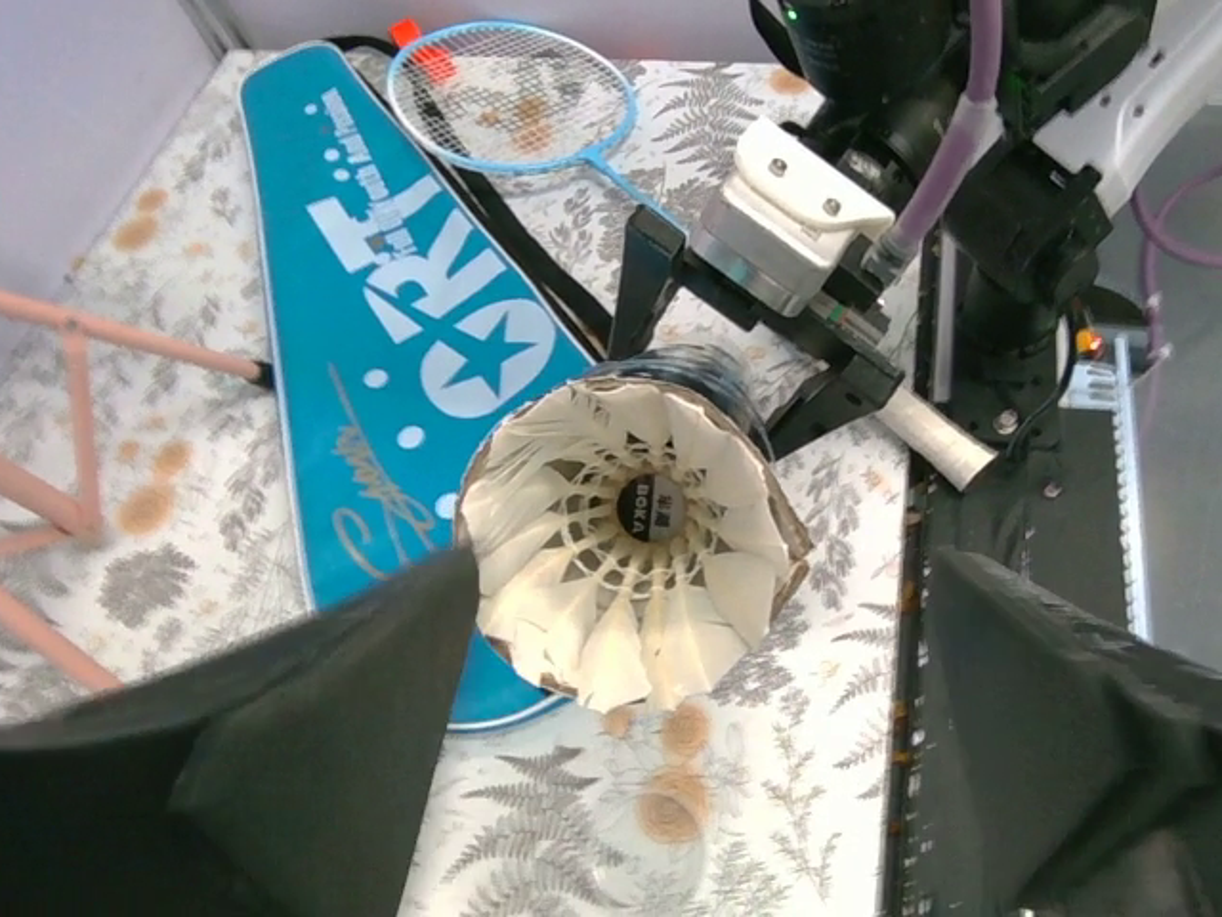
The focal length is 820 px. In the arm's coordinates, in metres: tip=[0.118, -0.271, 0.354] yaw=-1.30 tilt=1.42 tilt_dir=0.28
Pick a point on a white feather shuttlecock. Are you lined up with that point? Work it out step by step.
White feather shuttlecock: pixel (627, 520)
Where the gripper would land if lowered vertically: (719, 601)
Offset right in the image ≈ -0.021 m
Offset up in the image ≈ 0.022 m
Image right, in the arm's axes = (cos(yaw), sin(yaw)) = (cos(-1.30), sin(-1.30)) = (0.267, -0.964)
Image up, in the arm's axes = (-sin(yaw), cos(yaw)) = (0.964, 0.267)
Move = offset right × image right + offset up × image up = -0.021 × (0.267, -0.964) + 0.022 × (0.964, 0.267) = (0.016, 0.026) m
New position = tip + move = (0.118, -0.271) + (0.016, 0.026) = (0.134, -0.245) m
Distance to move = √(0.016² + 0.026²) = 0.031 m
Lined up (within 0.02 m)? 0.031 ≥ 0.02, so no
